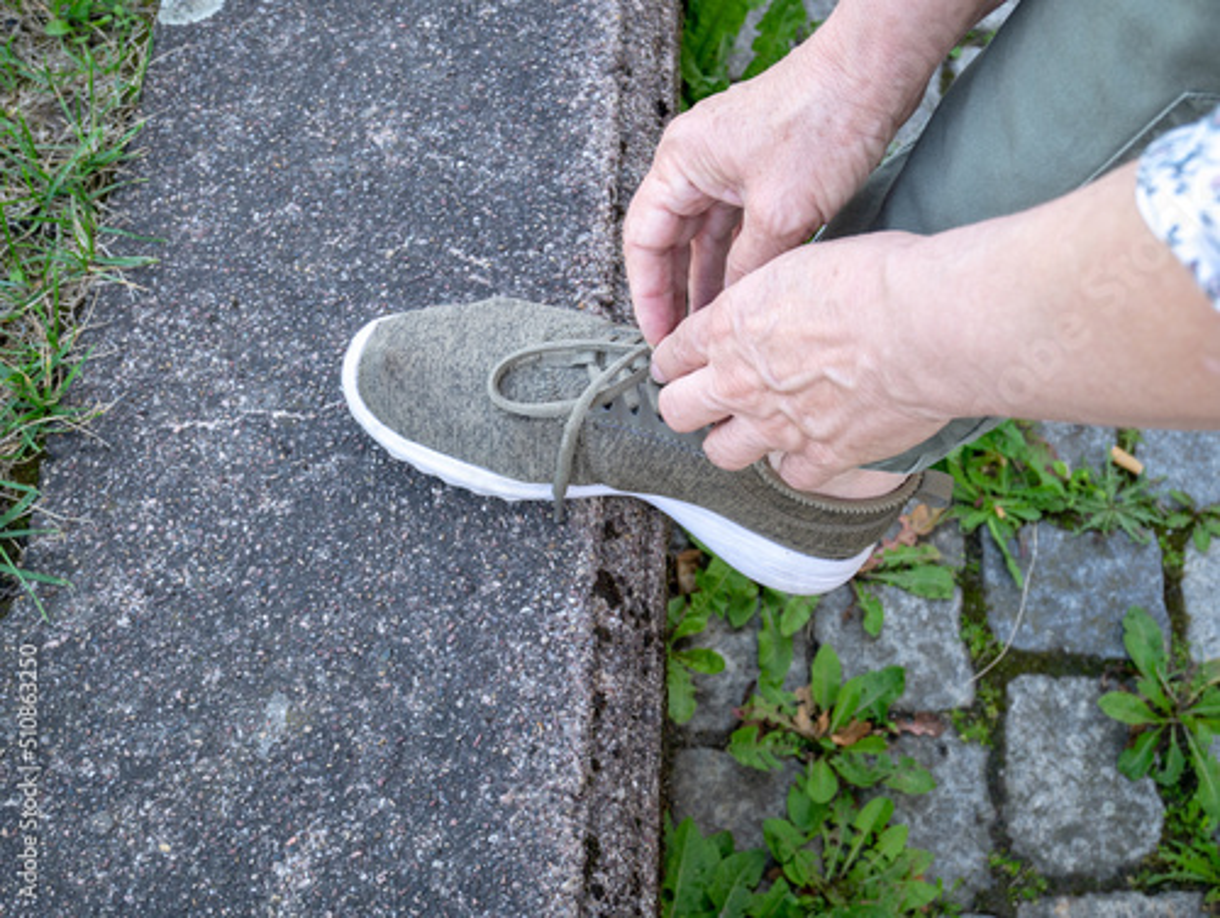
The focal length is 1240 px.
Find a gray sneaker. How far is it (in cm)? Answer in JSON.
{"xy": [589, 435], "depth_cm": 54.8}
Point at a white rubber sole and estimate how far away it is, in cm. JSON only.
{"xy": [681, 511], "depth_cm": 58.4}
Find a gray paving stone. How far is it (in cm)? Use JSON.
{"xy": [1072, 782], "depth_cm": 64.1}
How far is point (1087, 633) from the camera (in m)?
0.672
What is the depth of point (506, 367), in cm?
55.6
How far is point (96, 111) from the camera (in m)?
0.662
